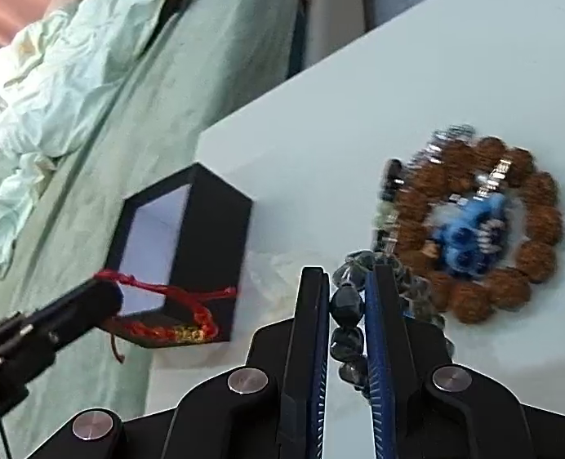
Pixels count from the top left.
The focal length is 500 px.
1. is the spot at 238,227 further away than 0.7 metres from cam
no
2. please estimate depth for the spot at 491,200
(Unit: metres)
0.208 metres
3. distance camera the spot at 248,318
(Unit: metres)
0.335 metres
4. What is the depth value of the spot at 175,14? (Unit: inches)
32.2 inches
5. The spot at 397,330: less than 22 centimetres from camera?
yes
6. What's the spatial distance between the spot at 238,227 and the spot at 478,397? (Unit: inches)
12.0 inches
